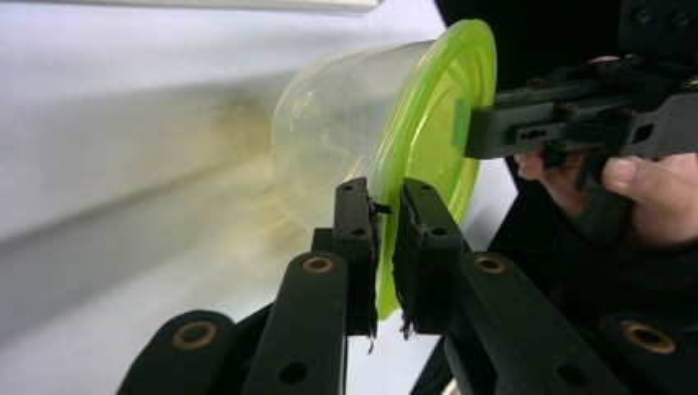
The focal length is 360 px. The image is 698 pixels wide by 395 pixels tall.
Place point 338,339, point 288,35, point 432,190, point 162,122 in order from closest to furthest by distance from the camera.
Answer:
point 338,339 < point 432,190 < point 162,122 < point 288,35

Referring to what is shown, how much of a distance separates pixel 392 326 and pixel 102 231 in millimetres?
168

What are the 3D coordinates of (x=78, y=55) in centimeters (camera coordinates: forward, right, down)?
(13.7, -10.4, -5.5)

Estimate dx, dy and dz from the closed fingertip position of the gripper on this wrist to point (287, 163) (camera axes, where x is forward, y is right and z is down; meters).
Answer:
(0.062, -0.040, -0.023)

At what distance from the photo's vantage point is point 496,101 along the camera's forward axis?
17.7 cm

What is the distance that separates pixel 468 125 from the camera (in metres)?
0.17

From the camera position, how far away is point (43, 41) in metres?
0.13

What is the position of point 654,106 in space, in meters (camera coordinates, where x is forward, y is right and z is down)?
(0.153, 0.133, -0.039)

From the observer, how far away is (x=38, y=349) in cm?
10.7

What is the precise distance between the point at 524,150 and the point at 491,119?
0.03 meters

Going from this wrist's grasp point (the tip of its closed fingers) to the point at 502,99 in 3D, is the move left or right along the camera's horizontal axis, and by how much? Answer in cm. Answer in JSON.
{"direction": "right", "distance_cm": 6.8}

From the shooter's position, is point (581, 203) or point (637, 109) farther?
point (581, 203)

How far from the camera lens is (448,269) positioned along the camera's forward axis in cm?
7.6

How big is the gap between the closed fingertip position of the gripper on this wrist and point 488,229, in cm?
29.7

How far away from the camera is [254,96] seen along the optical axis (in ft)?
0.64

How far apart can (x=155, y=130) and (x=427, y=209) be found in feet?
0.41

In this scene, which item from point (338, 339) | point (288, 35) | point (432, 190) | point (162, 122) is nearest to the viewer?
point (338, 339)

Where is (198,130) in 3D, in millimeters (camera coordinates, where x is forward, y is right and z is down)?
(165, -69, -31)

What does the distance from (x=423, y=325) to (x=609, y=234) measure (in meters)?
0.22

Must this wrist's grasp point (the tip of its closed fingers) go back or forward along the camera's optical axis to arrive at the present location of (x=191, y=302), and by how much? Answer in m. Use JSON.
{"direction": "forward", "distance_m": 0.030}

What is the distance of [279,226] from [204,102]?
0.07 metres

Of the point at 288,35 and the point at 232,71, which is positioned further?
the point at 288,35

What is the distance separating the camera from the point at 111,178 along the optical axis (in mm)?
134

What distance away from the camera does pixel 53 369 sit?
0.356ft

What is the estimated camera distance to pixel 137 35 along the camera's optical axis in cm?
15.6

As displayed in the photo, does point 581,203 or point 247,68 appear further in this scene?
point 581,203

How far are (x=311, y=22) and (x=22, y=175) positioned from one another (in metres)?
0.20
